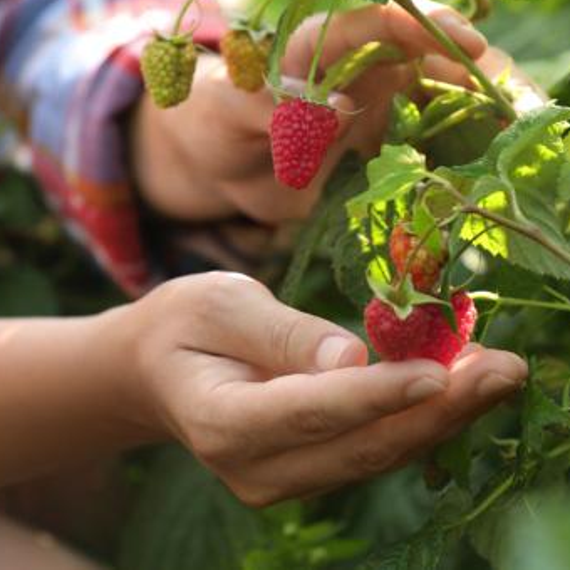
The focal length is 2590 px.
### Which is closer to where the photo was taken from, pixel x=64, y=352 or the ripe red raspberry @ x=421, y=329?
the ripe red raspberry @ x=421, y=329

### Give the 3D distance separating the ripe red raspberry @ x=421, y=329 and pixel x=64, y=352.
0.146 m

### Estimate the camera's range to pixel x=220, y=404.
0.552 m

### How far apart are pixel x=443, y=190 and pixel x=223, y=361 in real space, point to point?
0.073 m

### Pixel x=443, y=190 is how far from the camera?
0.530 m

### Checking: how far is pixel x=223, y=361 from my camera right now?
0.573 m

